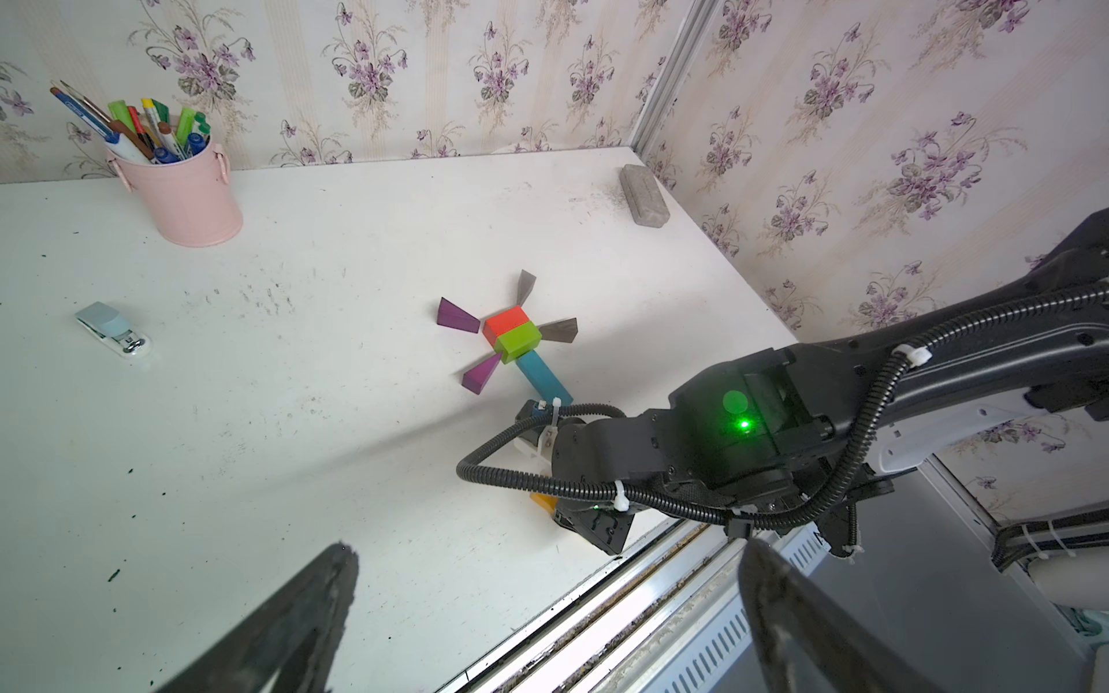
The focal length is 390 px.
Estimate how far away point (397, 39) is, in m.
0.599
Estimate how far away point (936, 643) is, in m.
0.507
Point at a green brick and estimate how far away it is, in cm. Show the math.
Position in the image: (521, 338)
Endpoints: (498, 353), (538, 330)
Span in the image = sqrt((538 - 498)**2 + (353 - 330)**2) = 46 px
Actual span ~ 6.5 cm
Distance = focal length * actual span / span in the image = 390 * 6.5 / 46 = 55.1 cm
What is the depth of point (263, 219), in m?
0.556
